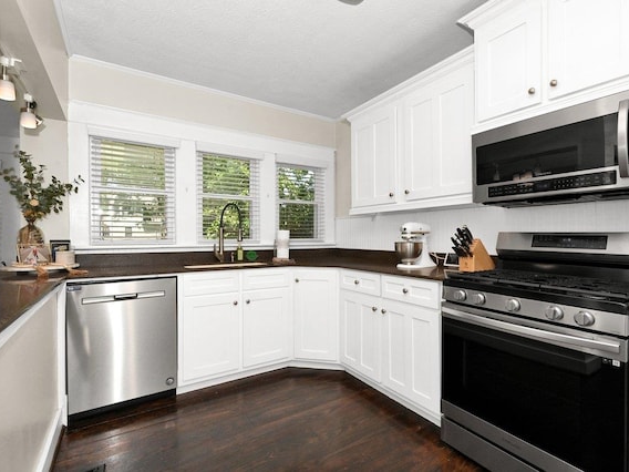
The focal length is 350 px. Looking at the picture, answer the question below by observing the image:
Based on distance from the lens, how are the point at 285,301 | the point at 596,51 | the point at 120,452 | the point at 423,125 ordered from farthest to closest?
1. the point at 285,301
2. the point at 423,125
3. the point at 120,452
4. the point at 596,51

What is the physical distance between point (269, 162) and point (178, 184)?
956mm

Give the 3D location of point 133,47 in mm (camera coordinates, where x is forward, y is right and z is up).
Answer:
(2669, -1340, 1404)

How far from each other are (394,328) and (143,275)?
1.80 m

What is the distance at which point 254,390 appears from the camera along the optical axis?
275cm

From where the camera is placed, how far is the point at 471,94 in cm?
225

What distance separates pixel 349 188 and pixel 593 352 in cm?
292

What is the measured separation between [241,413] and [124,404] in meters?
0.82

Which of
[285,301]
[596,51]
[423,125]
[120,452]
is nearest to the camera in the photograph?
[596,51]

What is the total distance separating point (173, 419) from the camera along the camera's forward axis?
2.34m

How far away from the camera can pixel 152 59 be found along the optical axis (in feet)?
9.30

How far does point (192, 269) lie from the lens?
2.74 metres

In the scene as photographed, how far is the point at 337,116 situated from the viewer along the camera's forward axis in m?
4.07

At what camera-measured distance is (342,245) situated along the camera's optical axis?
13.4 ft

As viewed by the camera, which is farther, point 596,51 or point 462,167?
point 462,167

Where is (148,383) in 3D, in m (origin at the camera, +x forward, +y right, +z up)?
(2.54, -1.17, -1.05)

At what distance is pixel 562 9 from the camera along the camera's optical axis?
168 cm

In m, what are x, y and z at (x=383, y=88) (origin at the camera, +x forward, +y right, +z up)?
(3.26, 0.65, 1.38)

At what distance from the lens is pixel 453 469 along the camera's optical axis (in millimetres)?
1782

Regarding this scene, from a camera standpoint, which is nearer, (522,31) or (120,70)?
(522,31)

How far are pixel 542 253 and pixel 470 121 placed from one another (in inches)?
37.2

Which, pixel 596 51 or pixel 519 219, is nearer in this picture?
pixel 596 51

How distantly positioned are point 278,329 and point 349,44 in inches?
92.5
